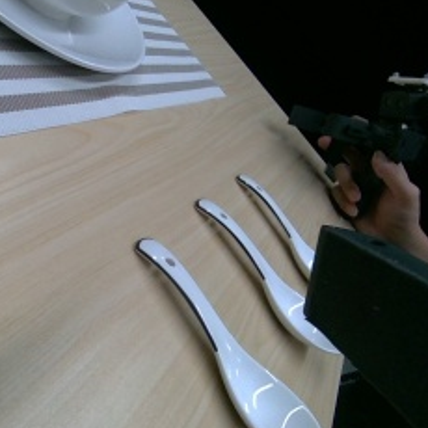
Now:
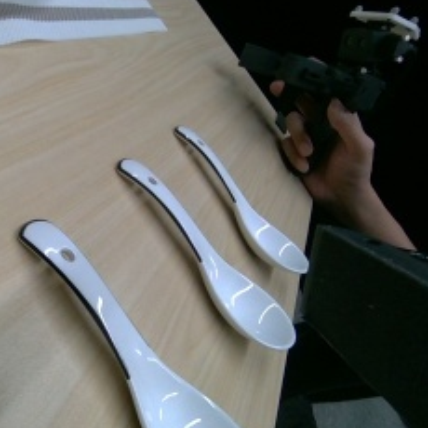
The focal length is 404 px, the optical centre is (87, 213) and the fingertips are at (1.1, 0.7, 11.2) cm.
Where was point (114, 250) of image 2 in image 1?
[198, 264]
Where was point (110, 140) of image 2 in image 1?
[189, 184]
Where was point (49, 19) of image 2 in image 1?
[140, 94]
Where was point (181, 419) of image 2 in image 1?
[255, 385]
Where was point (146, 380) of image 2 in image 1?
[228, 354]
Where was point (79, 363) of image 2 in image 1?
[179, 339]
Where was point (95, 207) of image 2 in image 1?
[183, 233]
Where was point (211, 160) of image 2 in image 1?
[268, 202]
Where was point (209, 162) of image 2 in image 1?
[266, 204]
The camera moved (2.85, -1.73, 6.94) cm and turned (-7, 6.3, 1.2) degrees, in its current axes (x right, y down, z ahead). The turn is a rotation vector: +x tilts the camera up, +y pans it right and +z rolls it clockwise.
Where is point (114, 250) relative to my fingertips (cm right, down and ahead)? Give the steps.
In image 1: (198, 264)
Lens distortion: small
Corrected for the turn = (198, 264) rotated by (7, -6.3, -1.2) degrees = (151, 212)
Shift in y = 212 - 250 = -38 px
Pixels from centre = 212 - 213 = -1 px
Depth = (focal length × move down - pixels from centre × move ahead) / shift = (404 × (-1.73) - (-1) × 6.94) / (-38) = (-698.92 - (-6.94)) / (-38) = -691.98 / (-38) = 18.2 cm
Right of the camera = (x - centre x) × depth / focal length = (114 - 87) × 18.2 / 404 = 1.2 cm
Down from the camera = (y - centre y) × depth / focal length = (250 - 213) × 18.2 / 404 = 1.7 cm
Offset = (right, down, depth) - fingertips = (1.2, 1.7, 18.2) - (1.1, 0.7, 11.2) = (0.1, 1.0, 7.0) cm
If I closed now, would that point be between the fingertips? no
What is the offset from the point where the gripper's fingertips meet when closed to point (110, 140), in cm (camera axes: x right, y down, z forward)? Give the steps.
In image 1: (189, 184)
Lens distortion: small
Corrected for the turn = (189, 184) rotated by (7, -6.3, -1.2) degrees = (143, 133)
Shift in x = 143 - 110 = 33 px
Pixels from centre = 143 - 87 = 56 px
Depth = (focal length × move right - pixels from centre × move ahead) / shift = (404 × 2.85 - 56 × 6.94) / 33 = (1151.4 - 388.64) / 33 = 762.76 / 33 = 23.1 cm
Right of the camera = (x - centre x) × depth / focal length = (110 - 87) × 23.1 / 404 = 1.3 cm
Down from the camera = (y - centre y) × depth / focal length = (140 - 213) × 23.1 / 404 = -4.2 cm
Offset = (right, down, depth) - fingertips = (1.3, -4.2, 23.1) - (1.1, 0.7, 11.2) = (0.2, -4.9, 11.9) cm
If I closed now, would that point be between the fingertips? no
